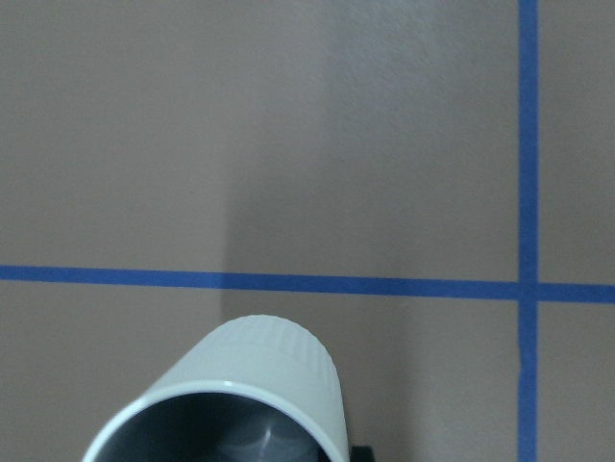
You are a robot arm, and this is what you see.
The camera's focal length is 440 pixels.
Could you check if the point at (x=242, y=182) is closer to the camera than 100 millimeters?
no

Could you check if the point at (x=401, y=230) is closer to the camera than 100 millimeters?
no

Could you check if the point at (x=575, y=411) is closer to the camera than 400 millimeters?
yes

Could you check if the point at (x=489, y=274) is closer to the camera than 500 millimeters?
yes

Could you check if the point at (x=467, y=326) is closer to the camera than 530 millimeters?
yes

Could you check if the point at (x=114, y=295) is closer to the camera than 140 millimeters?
no

